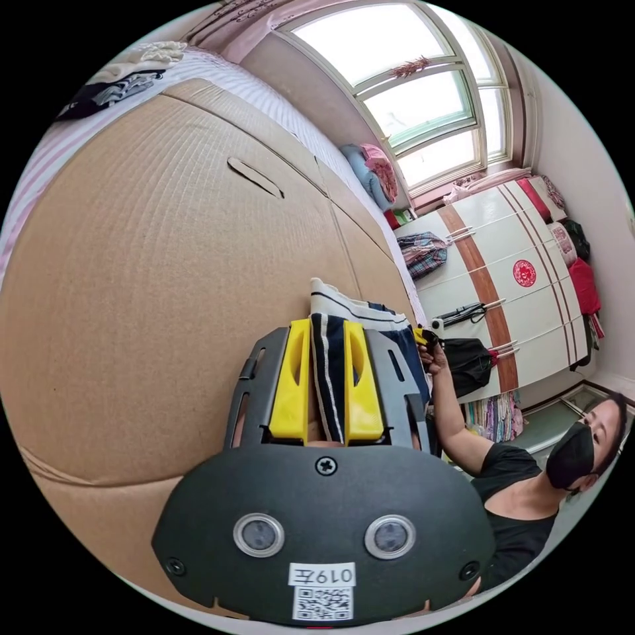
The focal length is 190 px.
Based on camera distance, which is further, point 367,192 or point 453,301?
point 453,301

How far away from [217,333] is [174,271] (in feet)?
0.203

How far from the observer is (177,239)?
0.407 ft

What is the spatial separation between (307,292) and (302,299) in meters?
0.019

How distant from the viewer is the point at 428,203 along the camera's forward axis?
2302 mm

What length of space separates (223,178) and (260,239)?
10.7 cm

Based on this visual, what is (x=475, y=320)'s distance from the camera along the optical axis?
5.758 feet

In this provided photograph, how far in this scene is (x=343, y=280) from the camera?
37.4 cm

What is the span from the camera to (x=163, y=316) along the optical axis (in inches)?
4.09

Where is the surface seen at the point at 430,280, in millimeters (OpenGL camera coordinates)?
(1426, 548, -2167)

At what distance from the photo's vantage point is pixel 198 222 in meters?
0.145

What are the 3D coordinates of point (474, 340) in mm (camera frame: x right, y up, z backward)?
(1752, -217, -1698)

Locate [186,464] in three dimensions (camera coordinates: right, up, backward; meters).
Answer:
(-0.089, -0.094, -0.082)

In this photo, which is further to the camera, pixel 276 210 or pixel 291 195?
pixel 291 195

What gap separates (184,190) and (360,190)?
1.434m

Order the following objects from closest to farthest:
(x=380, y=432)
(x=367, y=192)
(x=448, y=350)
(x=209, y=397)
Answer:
(x=380, y=432), (x=209, y=397), (x=367, y=192), (x=448, y=350)

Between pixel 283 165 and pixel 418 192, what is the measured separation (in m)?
3.141

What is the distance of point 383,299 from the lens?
0.573m

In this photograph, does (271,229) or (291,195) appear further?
(291,195)

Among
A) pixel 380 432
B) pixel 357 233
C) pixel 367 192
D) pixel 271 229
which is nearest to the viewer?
pixel 380 432

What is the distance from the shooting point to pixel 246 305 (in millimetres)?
170

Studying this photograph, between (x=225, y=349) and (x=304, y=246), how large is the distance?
219 mm

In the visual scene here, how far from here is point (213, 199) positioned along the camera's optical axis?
0.164m
